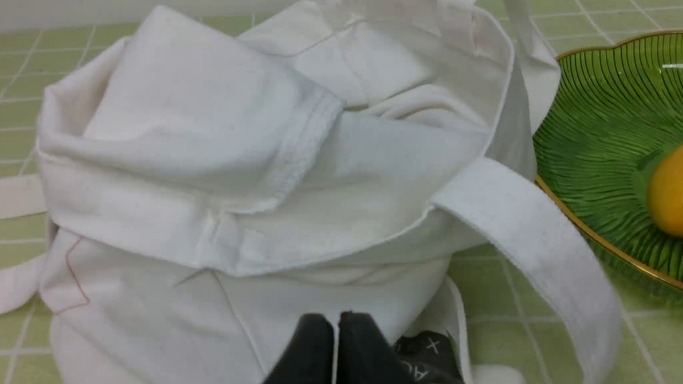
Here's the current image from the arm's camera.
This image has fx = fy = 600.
**So how far away from us is the black label located at column 426, row 360 in this picture? Round it. Spell it out.**
Twenty-five centimetres

**Taking 11 centimetres as the threshold, is the surface at column 186, row 52 beyond it from the camera? Reply YES or NO.**
YES

**i need the depth for the bag located at column 266, row 181
Round it. Spell it out.**
Twenty-one centimetres

**How far would I have to move to get from the surface at column 512, row 97 to the black label located at column 426, row 360 in a straight line? Round it. Spell it out.**
Eleven centimetres

